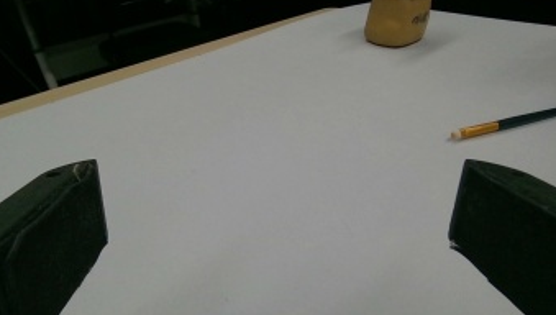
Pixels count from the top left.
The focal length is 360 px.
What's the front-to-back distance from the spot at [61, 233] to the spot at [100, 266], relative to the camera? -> 0.126 metres
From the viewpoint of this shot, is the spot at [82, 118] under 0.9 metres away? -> yes
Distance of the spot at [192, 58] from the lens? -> 0.492 metres
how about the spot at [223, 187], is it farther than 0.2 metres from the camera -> yes
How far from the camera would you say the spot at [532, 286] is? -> 0.074 metres
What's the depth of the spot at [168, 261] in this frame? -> 0.199 metres
